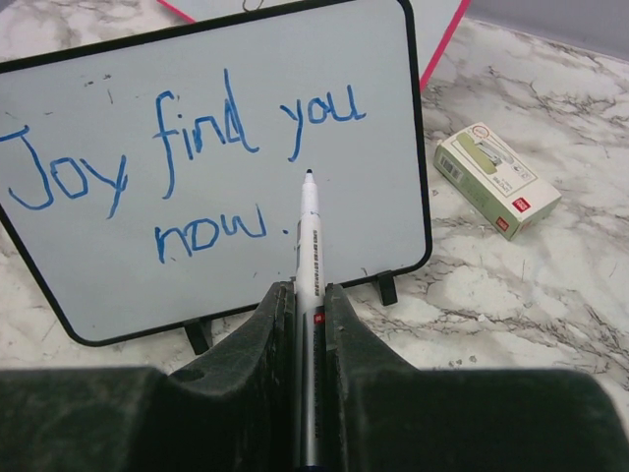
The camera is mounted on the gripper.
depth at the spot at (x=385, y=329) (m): 0.362
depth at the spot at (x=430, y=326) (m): 0.362
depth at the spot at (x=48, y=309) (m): 0.384
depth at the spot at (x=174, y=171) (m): 0.294
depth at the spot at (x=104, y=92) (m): 0.268
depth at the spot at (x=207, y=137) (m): 0.287
